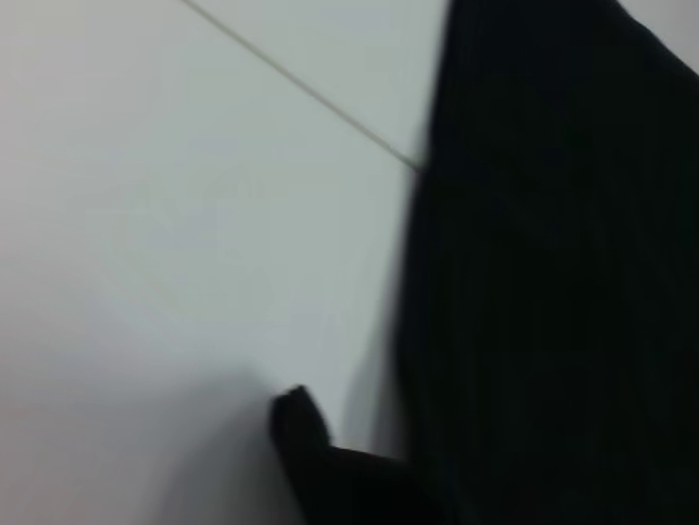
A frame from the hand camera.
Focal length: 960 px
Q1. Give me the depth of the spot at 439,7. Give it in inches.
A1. 19.2 in

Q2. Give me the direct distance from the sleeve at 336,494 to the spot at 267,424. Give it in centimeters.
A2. 3.2 cm

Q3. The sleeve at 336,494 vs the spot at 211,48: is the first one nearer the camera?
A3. yes

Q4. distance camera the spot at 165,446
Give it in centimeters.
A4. 28.1 cm

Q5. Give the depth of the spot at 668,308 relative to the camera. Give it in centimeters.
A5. 49.4 cm

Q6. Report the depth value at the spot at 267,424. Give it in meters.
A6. 0.309 m

